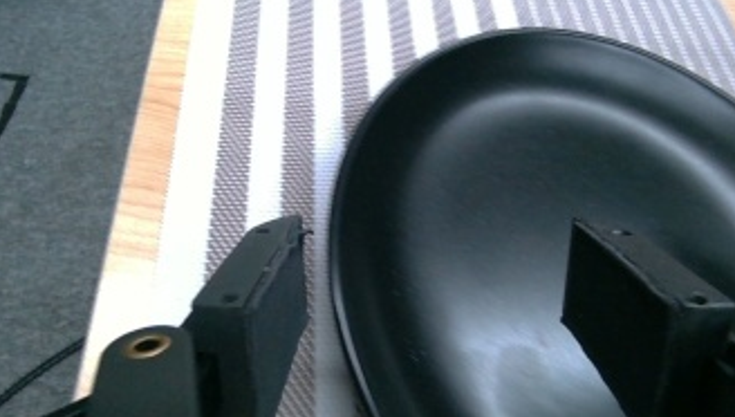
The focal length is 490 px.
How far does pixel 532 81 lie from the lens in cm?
20.1

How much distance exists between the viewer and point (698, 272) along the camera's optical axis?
7.23 inches

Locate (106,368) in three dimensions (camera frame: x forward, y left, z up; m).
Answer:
(0.066, 0.035, -0.022)

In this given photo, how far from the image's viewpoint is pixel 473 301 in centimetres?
16.3

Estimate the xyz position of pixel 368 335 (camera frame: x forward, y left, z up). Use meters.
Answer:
(0.134, 0.000, -0.035)

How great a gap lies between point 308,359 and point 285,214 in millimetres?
50

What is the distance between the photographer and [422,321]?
15.3cm

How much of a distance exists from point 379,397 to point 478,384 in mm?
43

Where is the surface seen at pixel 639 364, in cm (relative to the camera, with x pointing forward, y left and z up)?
(7.5, -4.4, -2.5)

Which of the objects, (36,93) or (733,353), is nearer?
(733,353)

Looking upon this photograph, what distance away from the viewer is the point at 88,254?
31.45 inches

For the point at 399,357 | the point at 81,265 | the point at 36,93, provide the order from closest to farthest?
1. the point at 399,357
2. the point at 81,265
3. the point at 36,93

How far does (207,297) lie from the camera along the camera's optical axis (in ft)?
0.250

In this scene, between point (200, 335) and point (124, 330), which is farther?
point (124, 330)

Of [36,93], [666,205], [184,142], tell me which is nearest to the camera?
[184,142]

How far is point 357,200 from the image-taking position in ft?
0.503

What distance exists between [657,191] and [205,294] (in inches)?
7.56

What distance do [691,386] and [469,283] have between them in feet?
0.319

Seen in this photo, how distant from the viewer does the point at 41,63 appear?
956 millimetres

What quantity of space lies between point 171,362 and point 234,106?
0.134 meters

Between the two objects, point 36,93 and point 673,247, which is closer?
point 673,247

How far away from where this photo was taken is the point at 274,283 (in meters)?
0.083

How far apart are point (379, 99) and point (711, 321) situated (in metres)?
0.119
